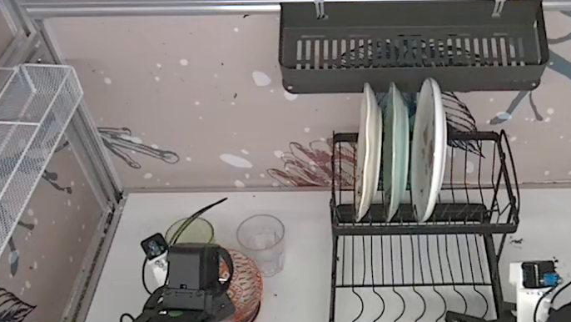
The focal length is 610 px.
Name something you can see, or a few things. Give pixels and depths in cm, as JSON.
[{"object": "pale green plate", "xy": [395, 131], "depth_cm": 78.0}]
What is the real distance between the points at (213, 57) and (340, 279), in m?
0.450
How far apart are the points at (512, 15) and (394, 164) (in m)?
0.364
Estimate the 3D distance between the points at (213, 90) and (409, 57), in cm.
36.0
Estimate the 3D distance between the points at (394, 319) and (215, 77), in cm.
53.7
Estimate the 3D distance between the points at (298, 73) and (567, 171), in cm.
62.3
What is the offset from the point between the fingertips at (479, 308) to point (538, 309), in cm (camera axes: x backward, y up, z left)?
13.2, 1.4, -4.4
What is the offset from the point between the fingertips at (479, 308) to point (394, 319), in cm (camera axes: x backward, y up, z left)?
-19.1, -4.1, 10.7
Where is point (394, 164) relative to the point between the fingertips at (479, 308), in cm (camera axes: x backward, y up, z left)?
3.7, 18.9, 11.5
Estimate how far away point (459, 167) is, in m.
1.188
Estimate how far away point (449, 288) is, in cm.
104.8
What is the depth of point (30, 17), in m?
0.951
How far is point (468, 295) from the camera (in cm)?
104.0
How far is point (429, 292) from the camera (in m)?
1.049
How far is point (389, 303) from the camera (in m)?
1.037
